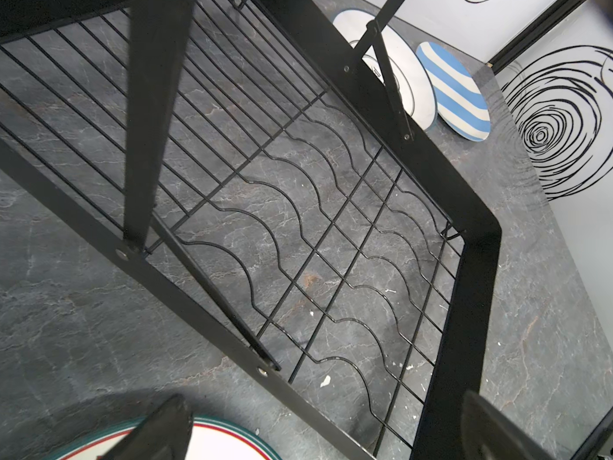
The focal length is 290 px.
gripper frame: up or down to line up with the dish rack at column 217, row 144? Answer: Shift up.
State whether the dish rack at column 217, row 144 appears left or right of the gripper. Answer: The answer is left.
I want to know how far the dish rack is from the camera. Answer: Approximately 10.0 inches.
